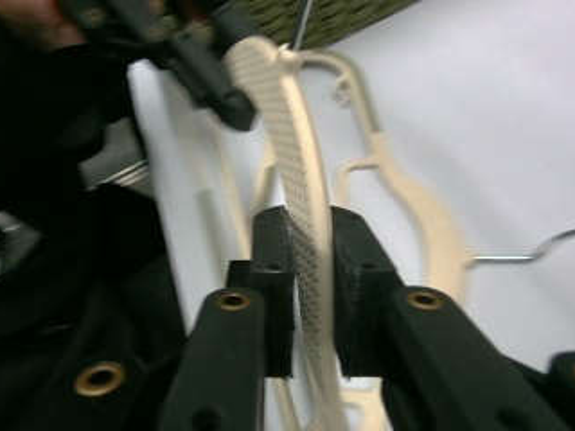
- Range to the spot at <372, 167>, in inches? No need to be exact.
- around 10 inches
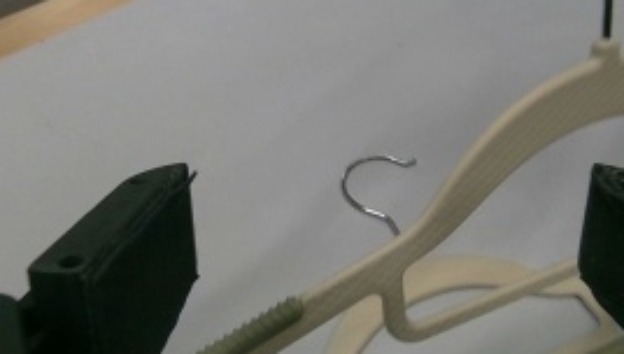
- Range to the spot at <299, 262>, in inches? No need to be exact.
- around 11 inches
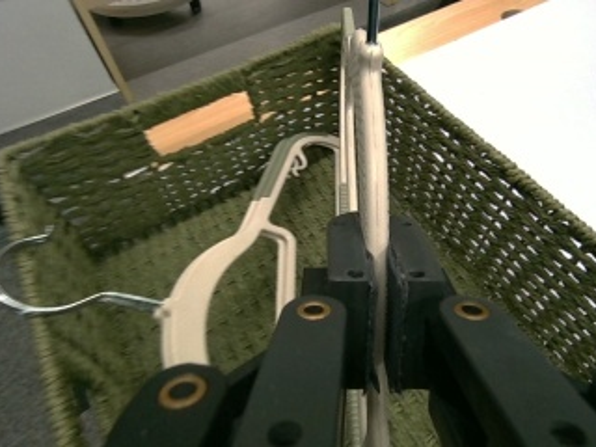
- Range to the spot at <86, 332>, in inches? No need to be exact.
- around 10 inches
